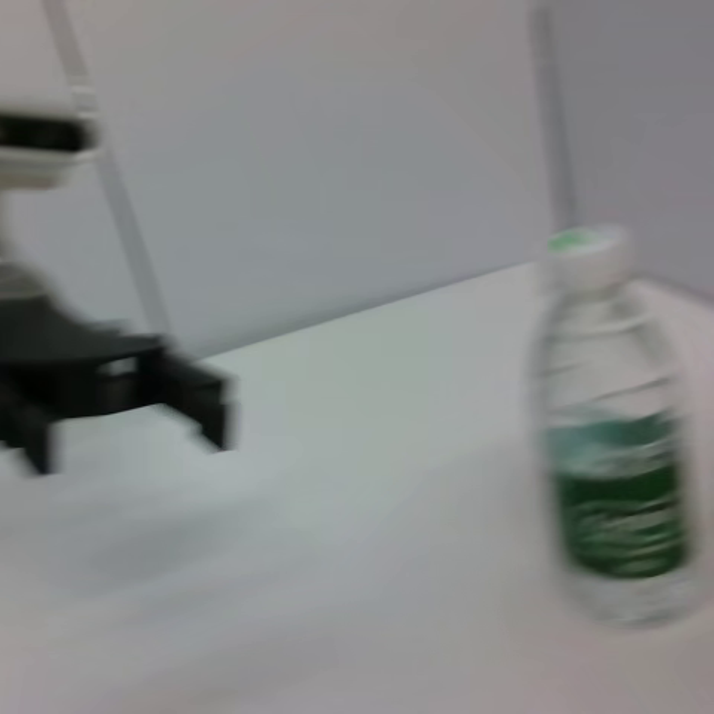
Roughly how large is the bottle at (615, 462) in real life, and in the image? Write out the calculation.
Physical size ≈ 17.8 cm
Opposite edges: (594, 228), (631, 624)
Size in pixels = √((631 − 594)² + (624 − 228)²) = 398 px
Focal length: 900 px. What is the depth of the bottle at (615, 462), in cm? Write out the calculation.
Depth = focal length × physical size / size in pixels = 900 × 17.8 / 398 = 40.3 cm
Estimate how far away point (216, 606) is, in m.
0.495
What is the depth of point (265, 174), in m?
0.799
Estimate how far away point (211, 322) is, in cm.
84.7
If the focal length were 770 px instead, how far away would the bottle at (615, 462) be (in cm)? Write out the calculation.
Depth = focal length × physical size / size in pixels = 770 × 17.8 / 398 = 34.4 cm
